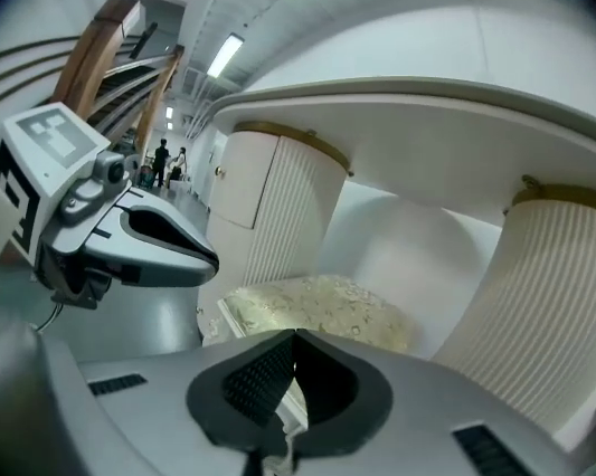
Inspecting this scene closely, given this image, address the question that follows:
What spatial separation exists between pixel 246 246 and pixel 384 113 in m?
0.384

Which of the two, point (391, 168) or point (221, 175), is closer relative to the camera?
point (391, 168)

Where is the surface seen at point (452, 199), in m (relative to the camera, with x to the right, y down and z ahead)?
(0.414, -0.110, 0.355)

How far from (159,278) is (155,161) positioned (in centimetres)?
620.6

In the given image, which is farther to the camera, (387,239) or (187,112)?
(187,112)

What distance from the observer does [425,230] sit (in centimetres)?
52.2

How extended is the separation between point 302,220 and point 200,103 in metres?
4.923

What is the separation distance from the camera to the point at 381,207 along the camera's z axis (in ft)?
2.153

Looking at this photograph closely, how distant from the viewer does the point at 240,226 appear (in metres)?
0.405

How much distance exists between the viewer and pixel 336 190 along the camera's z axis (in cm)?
46.3

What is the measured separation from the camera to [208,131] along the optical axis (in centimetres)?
383.1

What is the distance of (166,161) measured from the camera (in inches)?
169.40

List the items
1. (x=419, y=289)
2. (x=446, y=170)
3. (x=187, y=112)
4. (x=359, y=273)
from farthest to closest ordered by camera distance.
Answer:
(x=187, y=112)
(x=359, y=273)
(x=419, y=289)
(x=446, y=170)

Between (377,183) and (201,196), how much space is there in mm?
3655

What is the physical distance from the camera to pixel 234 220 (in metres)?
0.405

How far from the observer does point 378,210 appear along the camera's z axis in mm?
664

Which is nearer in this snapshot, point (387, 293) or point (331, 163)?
point (331, 163)

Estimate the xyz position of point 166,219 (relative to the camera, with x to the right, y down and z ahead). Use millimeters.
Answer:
(-124, -19, 136)

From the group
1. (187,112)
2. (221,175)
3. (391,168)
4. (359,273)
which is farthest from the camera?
(187,112)

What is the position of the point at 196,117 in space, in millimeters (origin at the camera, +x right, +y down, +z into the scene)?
(-3108, -3732, 4149)

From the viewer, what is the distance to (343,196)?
31.56 inches

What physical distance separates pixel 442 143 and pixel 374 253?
534 mm

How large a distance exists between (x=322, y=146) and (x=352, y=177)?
11.36 inches
